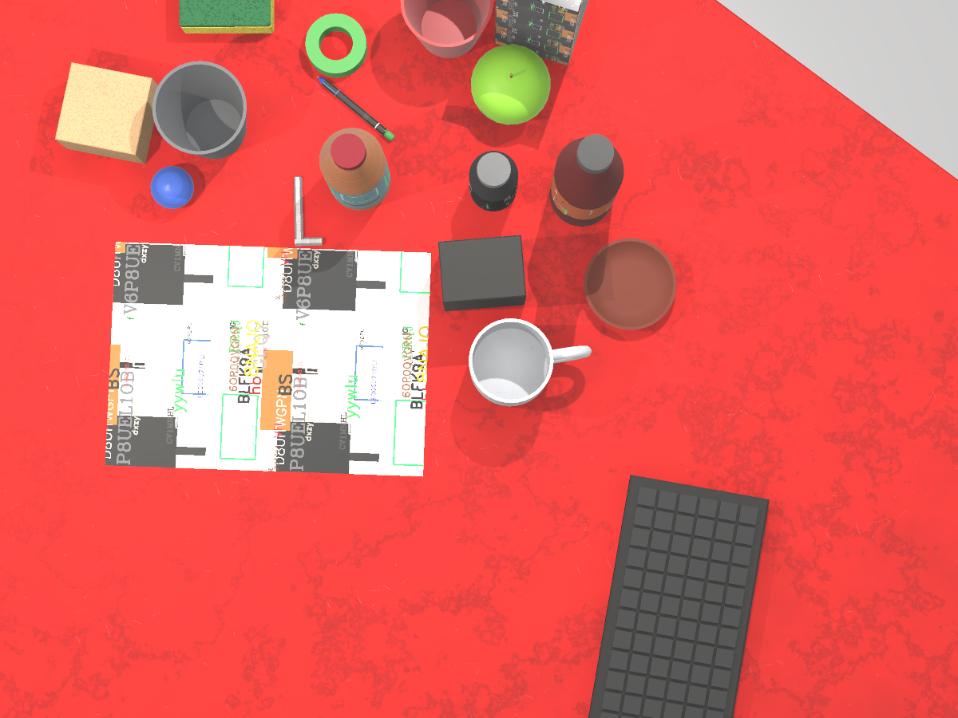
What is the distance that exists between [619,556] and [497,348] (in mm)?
224

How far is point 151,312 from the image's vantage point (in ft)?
5.855

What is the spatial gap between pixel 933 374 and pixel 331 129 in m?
0.610

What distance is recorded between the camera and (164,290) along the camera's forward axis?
178.6 centimetres

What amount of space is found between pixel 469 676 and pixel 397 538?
14.4 centimetres

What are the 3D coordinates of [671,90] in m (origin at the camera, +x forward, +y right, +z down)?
(1.797, 0.182, -0.254)

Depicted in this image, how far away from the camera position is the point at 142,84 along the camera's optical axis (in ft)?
5.731

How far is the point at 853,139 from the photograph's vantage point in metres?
1.794

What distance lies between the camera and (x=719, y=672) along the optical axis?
1744 mm

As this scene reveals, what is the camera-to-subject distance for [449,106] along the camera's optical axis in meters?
1.797

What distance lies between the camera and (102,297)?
5.859 ft

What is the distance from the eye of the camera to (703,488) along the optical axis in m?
1.760

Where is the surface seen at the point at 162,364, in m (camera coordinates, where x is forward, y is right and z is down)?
(1.781, -0.296, 0.006)

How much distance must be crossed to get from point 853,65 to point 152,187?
1.198m

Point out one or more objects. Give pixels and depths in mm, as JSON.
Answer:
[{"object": "block", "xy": [482, 273], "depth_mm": 1701}]
